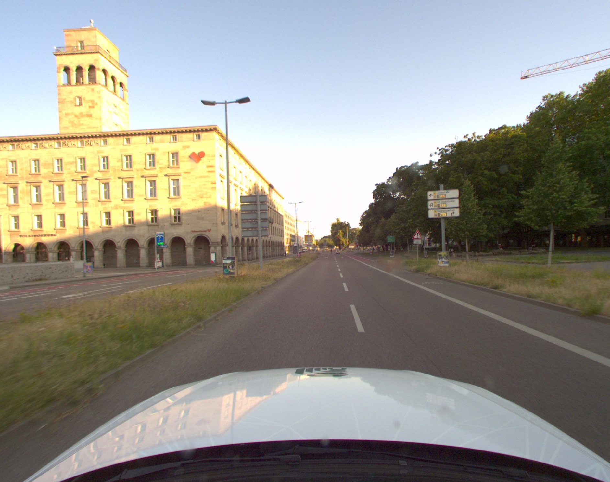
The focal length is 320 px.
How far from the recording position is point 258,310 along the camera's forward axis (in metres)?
8.25

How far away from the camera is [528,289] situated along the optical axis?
933 centimetres

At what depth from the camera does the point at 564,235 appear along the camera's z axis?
76336mm

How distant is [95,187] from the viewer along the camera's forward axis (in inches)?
1903

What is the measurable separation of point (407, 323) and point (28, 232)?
60.8 m

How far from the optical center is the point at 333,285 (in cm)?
1401

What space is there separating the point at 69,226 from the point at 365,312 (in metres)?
55.1

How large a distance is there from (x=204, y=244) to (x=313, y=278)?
36381mm

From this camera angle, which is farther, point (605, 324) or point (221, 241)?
point (221, 241)

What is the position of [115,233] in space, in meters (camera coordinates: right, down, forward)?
(-27.96, -1.05, 47.88)

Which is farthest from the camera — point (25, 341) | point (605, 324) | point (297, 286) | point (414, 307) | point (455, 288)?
point (297, 286)

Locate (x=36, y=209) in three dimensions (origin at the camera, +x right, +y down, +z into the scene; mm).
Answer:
(-40225, -4667, 48990)

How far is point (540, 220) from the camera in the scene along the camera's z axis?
602 inches

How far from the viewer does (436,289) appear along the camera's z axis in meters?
11.9

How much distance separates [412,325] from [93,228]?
53.8 metres

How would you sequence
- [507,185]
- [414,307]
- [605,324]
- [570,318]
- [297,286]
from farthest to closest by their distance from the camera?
1. [507,185]
2. [297,286]
3. [414,307]
4. [570,318]
5. [605,324]

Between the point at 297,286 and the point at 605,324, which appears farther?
the point at 297,286

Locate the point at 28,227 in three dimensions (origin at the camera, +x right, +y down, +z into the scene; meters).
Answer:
(-41.41, -1.97, 49.03)

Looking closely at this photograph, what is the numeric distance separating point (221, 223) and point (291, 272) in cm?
3047

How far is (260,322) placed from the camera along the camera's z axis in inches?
271

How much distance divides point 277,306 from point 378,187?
70.5m

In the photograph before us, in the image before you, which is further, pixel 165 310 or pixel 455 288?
pixel 455 288

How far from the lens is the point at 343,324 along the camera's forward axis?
6.49 m
